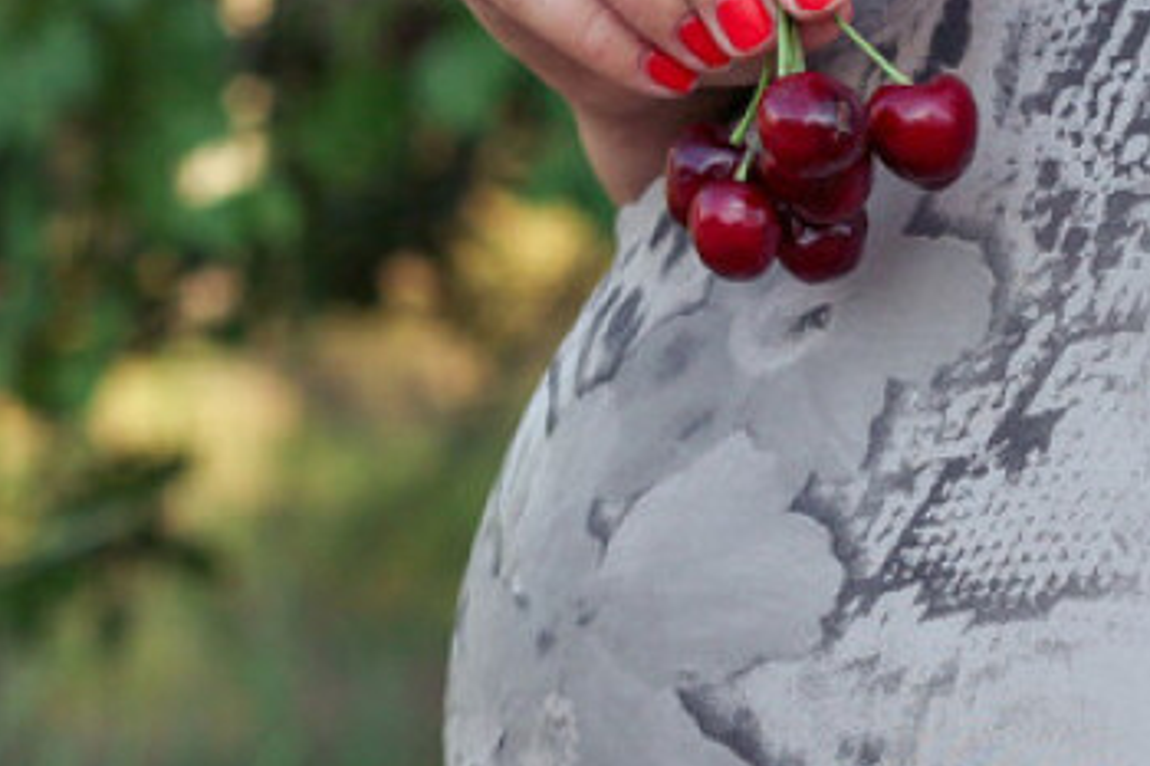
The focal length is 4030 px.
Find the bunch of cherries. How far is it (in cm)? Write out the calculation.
Pixel: (813, 162)
Edges: (681, 225), (970, 90)
Size in pixels = sqrt((970 - 681)^2 + (225 - 90)^2) = 319 px
True size: about 6.5 cm
Depth = focal length * true size / size in pixels = 4030 * 6.5 / 319 = 82.1 cm
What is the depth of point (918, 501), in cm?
81.4
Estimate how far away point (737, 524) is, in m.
0.842
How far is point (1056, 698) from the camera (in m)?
0.785
